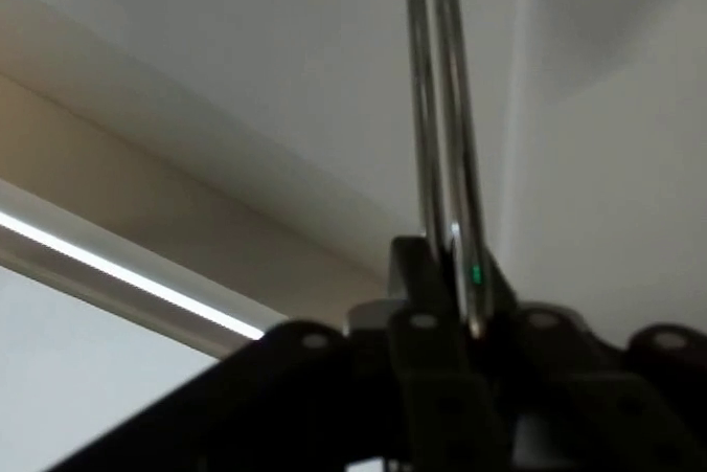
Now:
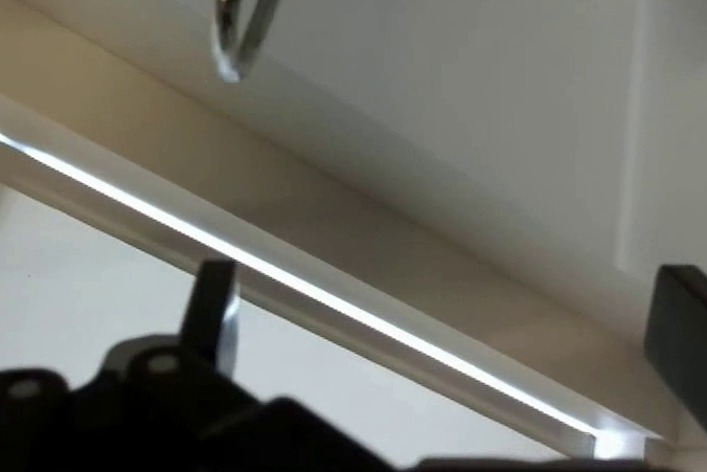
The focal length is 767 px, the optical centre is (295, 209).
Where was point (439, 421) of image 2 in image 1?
hidden
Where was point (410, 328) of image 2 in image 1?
hidden
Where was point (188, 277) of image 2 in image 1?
[67, 298]
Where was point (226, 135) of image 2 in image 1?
[106, 150]
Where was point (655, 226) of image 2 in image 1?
[531, 241]
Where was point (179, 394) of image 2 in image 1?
on the gripper
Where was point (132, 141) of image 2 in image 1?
[3, 157]
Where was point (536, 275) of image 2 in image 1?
hidden
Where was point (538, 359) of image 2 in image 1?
hidden
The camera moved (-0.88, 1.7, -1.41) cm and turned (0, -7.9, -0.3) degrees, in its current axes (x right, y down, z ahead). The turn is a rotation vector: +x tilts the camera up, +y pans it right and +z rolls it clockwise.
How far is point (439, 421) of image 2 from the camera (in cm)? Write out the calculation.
In image 1: hidden, so can't triangulate
Depth ≈ 94.4 cm
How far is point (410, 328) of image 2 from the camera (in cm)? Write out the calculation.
In image 1: hidden, so can't triangulate
Depth ≈ 90.1 cm
